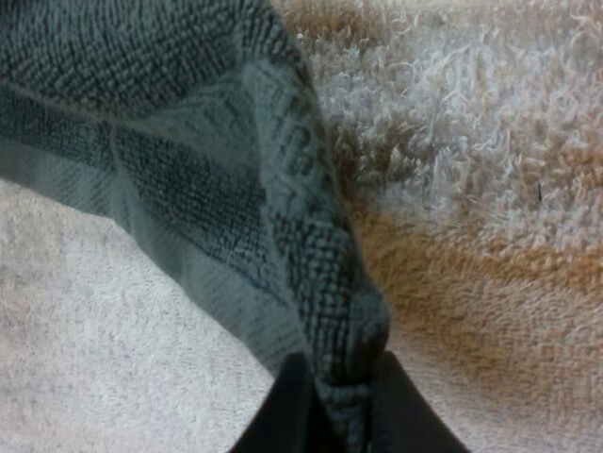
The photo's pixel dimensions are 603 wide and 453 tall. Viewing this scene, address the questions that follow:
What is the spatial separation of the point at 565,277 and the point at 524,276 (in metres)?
0.012

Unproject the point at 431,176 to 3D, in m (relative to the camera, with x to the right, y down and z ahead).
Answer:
(0.039, -0.019, 0.183)

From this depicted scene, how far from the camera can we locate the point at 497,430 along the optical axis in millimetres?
191

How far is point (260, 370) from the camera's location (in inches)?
8.53

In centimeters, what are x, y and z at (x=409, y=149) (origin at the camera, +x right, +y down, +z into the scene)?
(3.2, -2.7, 18.3)

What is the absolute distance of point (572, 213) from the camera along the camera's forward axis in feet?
0.564

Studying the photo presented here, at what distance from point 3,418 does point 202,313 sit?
11.8cm

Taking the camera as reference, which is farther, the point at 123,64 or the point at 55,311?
the point at 55,311

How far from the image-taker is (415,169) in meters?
0.184

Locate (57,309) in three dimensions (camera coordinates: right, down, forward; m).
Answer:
(-0.104, 0.031, 0.240)

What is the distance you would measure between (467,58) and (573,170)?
0.150 ft

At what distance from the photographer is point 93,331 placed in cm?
23.7

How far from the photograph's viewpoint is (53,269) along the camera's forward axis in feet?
0.778

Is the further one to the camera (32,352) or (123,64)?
(32,352)

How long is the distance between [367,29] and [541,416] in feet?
0.443

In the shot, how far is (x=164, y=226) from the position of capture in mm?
207

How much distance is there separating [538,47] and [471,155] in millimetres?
35

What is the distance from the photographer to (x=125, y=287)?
0.228 metres

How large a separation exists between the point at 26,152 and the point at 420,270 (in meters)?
0.167

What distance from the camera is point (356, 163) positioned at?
0.189 meters
